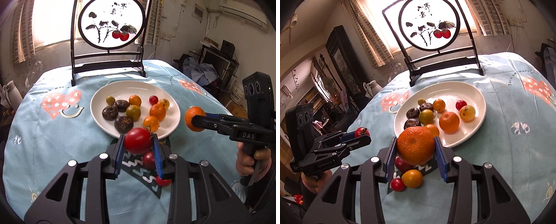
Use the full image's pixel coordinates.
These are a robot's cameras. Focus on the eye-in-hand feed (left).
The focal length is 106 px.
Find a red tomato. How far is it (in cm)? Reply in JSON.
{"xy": [137, 143], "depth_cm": 10.5}
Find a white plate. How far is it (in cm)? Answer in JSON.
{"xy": [120, 87], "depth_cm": 37.0}
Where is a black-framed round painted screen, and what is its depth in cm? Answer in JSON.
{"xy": [110, 24], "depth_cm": 34.5}
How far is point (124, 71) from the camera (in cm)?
54.1
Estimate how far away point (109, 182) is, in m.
0.159
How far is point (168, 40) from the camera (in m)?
1.130
